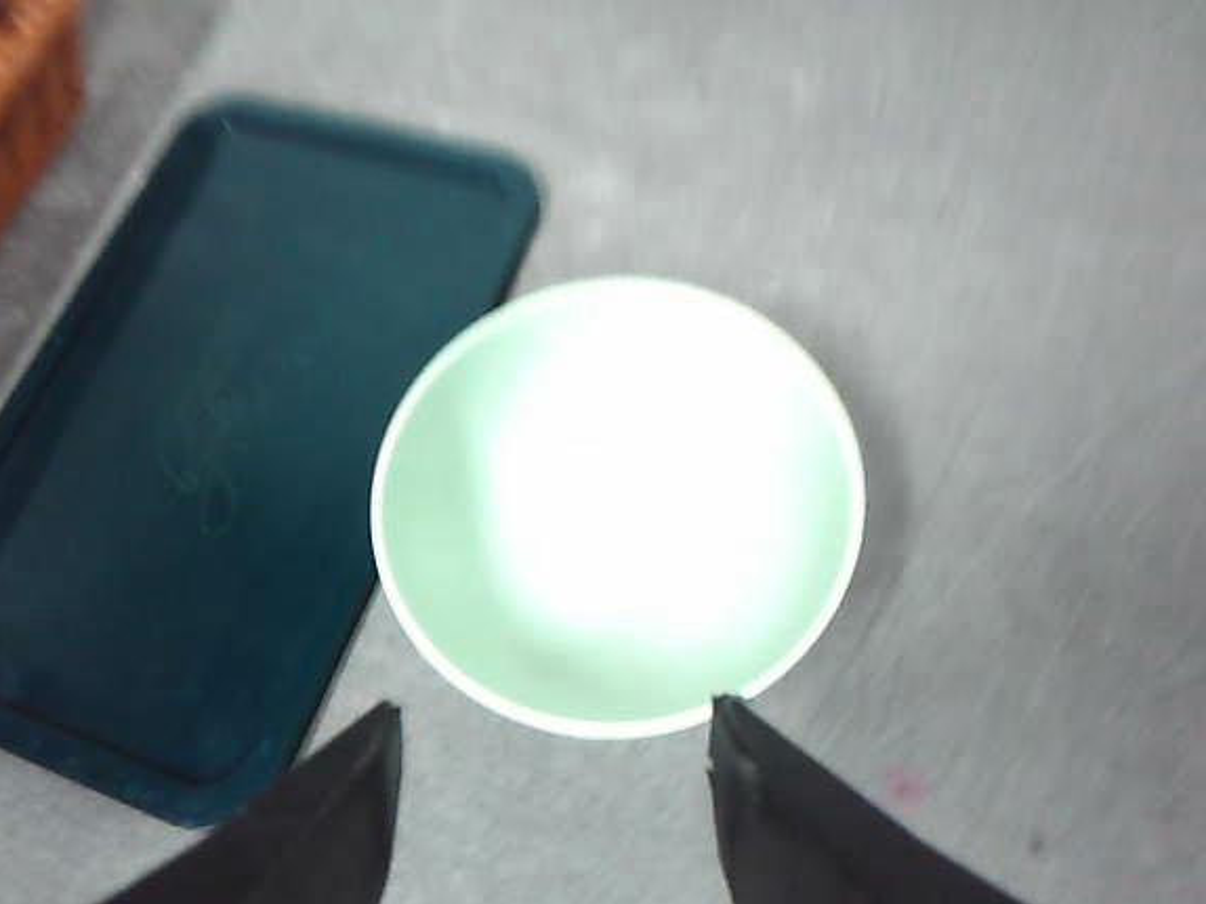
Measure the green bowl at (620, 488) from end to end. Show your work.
Physical span ≈ 13.6 cm
Endpoints: (372, 507), (862, 507)
Span in pixels = 862 - 372 = 490 px
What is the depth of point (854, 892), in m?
0.079
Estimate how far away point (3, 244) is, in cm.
39.1
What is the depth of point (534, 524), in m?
0.323
